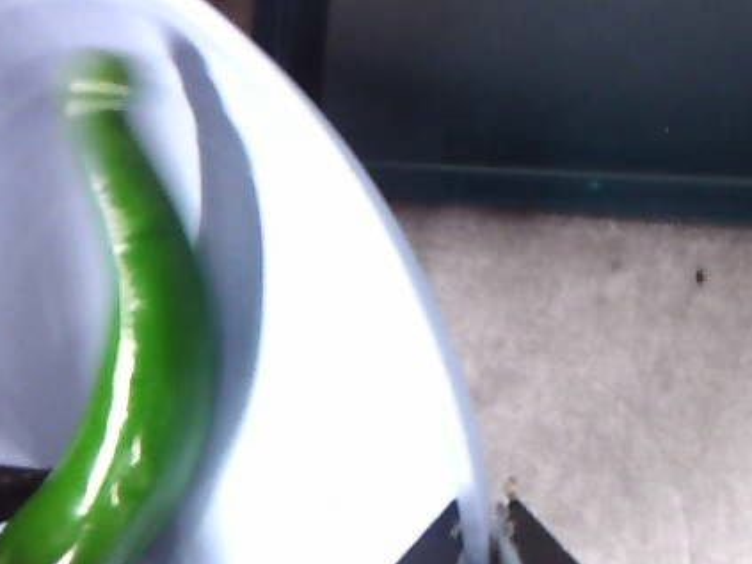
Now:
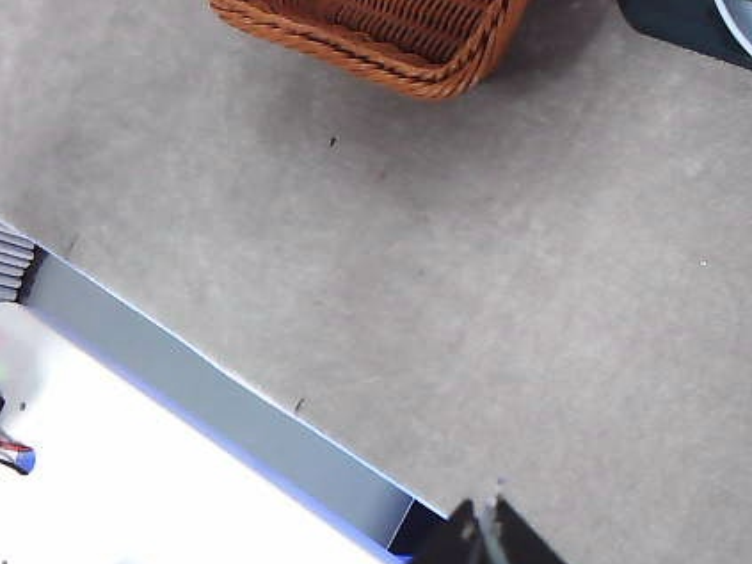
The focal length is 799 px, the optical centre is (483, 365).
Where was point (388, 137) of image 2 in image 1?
hidden
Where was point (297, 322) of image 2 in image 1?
out of view
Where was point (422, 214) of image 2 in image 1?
hidden
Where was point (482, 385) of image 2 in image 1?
out of view
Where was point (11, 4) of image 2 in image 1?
out of view
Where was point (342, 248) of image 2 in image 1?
out of view
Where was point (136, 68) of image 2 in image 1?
out of view
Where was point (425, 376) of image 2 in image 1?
out of view
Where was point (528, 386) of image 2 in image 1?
out of view
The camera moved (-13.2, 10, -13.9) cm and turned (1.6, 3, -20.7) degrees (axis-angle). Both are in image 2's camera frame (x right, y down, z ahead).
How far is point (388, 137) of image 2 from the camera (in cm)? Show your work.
Match in image 1: hidden, so can't triangulate
Depth ~ 46.4 cm
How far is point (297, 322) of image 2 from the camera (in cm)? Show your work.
Match in image 1: out of view, so can't triangulate
Depth ~ 47.2 cm
